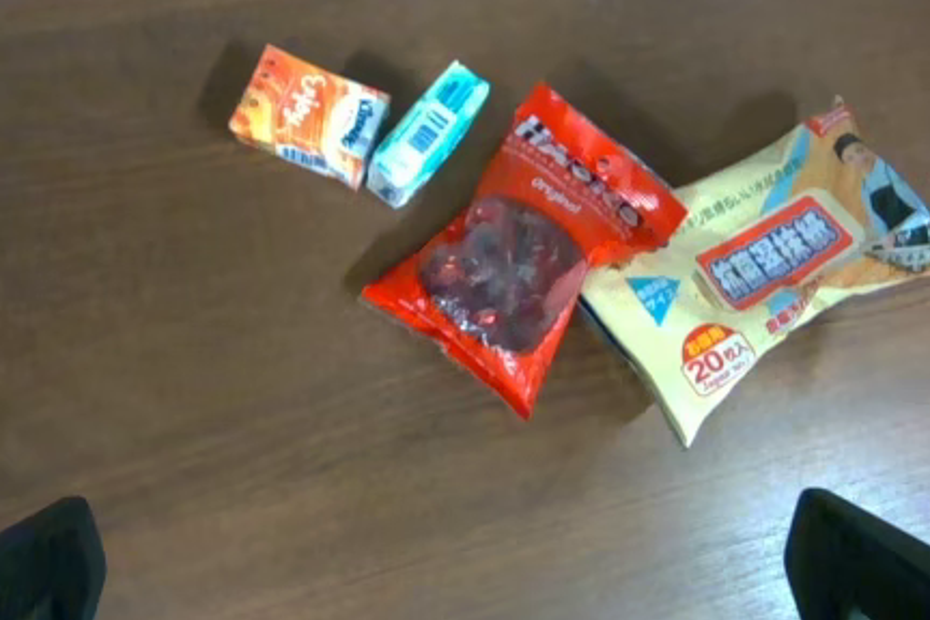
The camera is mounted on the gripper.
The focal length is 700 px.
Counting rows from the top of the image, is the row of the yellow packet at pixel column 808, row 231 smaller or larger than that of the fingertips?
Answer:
The row number is smaller for the yellow packet at pixel column 808, row 231.
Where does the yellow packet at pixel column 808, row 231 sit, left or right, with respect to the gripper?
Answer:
It's right for the yellow packet at pixel column 808, row 231.
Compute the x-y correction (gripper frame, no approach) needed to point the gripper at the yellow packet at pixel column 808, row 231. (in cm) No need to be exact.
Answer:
Go 21 cm right and 8 cm down.
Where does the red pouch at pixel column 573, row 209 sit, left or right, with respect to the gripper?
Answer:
It's right for the red pouch at pixel column 573, row 209.
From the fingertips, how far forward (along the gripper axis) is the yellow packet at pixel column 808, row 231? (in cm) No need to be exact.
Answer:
About 31 cm, forward only.
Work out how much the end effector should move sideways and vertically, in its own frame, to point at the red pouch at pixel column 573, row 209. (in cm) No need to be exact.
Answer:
You'd move 7 cm right and 6 cm down.
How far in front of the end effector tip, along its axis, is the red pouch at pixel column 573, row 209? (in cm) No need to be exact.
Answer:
The red pouch at pixel column 573, row 209 is 29 cm ahead.
